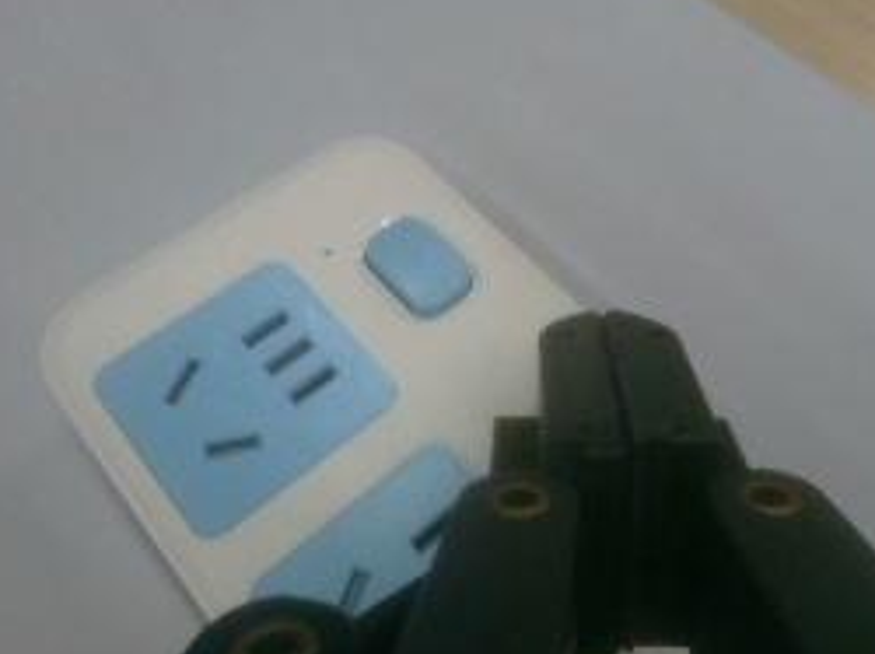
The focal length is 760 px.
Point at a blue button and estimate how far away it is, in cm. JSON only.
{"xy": [414, 260], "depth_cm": 12.7}
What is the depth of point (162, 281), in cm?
12.3
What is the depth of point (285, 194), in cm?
13.4
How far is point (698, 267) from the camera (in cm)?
16.8
